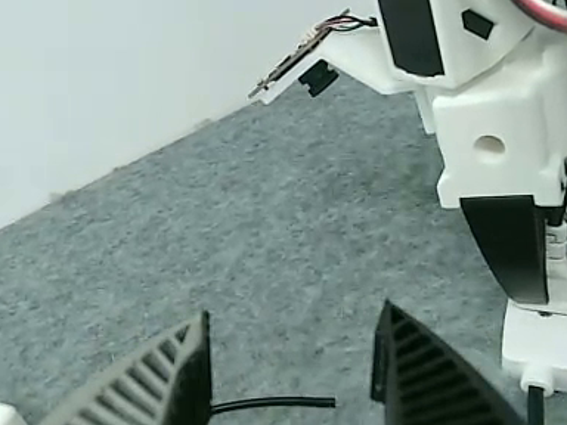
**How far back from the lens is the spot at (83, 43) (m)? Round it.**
About 0.44 metres.

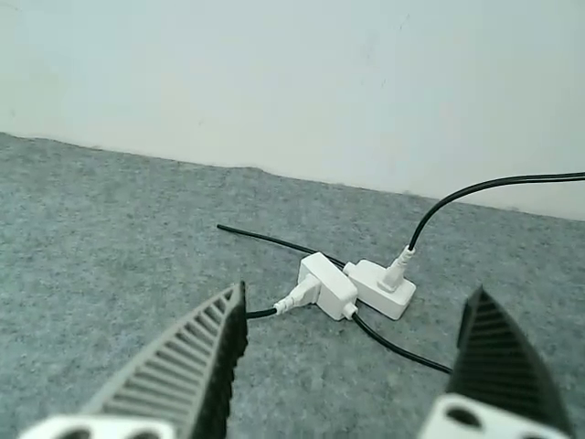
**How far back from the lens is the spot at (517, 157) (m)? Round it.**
About 0.45 metres.

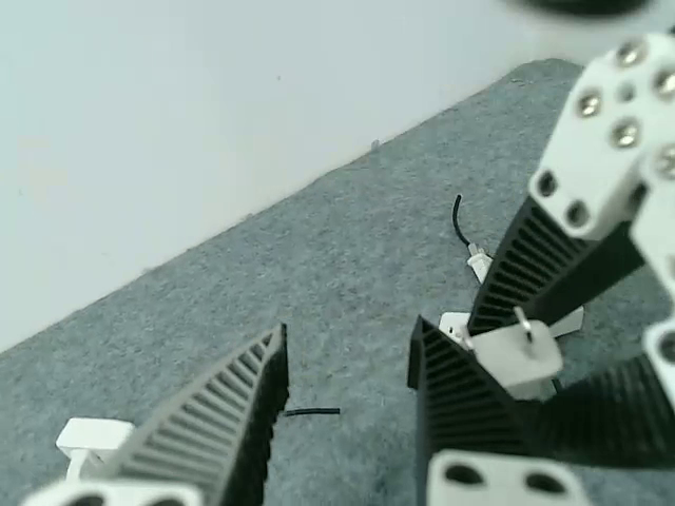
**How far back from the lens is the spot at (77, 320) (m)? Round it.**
About 0.46 metres.

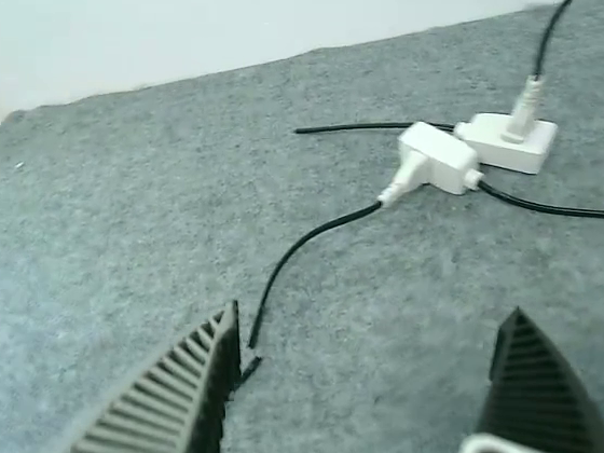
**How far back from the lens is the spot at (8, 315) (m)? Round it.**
About 0.34 metres.

